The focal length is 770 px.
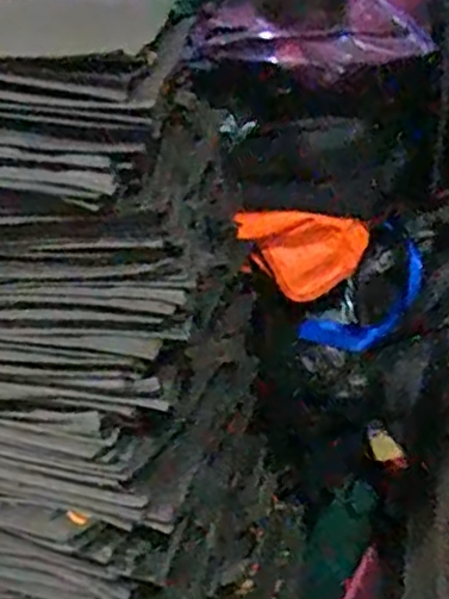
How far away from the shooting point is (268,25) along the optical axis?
0.80 m

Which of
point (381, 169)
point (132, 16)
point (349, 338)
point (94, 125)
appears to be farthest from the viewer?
point (349, 338)

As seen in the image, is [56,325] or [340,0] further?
[340,0]

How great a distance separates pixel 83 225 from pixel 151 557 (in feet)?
0.92

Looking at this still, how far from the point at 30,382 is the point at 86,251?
113 mm

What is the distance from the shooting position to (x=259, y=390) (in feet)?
3.17

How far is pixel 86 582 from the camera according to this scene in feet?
2.05

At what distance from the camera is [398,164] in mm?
847

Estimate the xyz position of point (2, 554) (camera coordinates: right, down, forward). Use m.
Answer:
(-0.186, 0.213, 0.648)

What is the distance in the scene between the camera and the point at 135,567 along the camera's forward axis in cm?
60.4

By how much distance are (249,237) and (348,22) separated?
240 mm

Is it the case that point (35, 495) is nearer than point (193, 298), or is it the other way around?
point (193, 298)

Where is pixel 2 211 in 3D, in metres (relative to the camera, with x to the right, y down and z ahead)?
(-0.157, -0.063, 0.547)

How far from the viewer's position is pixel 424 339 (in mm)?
946

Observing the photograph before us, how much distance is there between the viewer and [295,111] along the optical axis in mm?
807

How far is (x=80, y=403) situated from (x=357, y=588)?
27.86 inches

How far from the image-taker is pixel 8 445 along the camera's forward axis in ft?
2.01

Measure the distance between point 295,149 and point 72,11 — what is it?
0.27 metres

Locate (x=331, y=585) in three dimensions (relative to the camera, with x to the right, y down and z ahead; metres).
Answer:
(0.156, 0.416, 1.131)

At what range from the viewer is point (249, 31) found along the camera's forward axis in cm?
79.7

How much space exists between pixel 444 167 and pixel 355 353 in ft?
0.84

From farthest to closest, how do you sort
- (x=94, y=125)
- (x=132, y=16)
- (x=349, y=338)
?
1. (x=349, y=338)
2. (x=132, y=16)
3. (x=94, y=125)

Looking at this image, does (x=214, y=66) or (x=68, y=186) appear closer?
(x=68, y=186)
